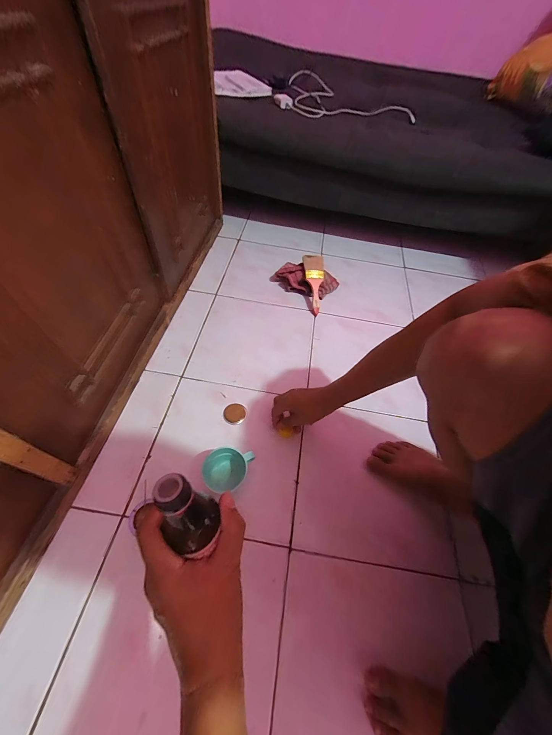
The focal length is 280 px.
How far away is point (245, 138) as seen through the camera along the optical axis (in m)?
0.850

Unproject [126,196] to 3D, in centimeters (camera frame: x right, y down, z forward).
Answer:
(-28.0, -32.1, 52.4)

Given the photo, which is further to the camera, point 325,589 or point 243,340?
point 243,340

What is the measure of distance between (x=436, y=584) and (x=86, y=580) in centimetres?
58.3

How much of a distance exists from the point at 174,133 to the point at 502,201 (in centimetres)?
95.9

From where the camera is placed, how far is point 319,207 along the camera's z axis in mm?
969

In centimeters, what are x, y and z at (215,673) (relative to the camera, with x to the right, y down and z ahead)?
(-4.3, 21.9, 19.9)

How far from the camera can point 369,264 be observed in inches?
38.97

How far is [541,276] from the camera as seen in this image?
24.8 centimetres

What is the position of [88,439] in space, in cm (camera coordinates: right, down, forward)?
(-35.2, 13.6, 52.3)

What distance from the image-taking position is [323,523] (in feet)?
1.698

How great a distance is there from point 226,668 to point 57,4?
0.713 metres

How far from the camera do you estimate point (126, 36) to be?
0.423m

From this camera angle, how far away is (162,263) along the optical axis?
0.687 metres

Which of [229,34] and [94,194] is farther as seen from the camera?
[229,34]

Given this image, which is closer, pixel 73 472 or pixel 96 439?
pixel 73 472

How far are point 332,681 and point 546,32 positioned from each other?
2.139 meters

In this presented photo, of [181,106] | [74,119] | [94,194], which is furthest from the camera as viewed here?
[181,106]

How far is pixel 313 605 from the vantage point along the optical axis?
17.62 inches

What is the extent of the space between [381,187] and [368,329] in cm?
44.5

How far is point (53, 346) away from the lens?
411mm

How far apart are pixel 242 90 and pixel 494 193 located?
94.7 centimetres

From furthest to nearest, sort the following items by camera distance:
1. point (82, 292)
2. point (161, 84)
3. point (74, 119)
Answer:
point (161, 84) → point (82, 292) → point (74, 119)
